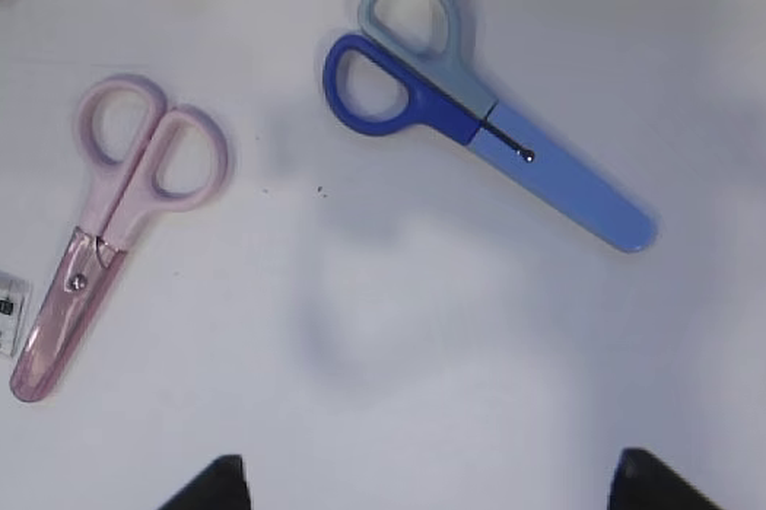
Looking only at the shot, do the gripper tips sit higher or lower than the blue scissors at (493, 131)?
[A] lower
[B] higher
A
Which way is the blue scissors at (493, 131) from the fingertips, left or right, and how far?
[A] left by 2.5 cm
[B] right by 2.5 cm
B
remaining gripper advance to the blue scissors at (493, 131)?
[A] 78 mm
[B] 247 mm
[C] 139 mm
C
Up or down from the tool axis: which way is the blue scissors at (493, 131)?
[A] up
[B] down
A
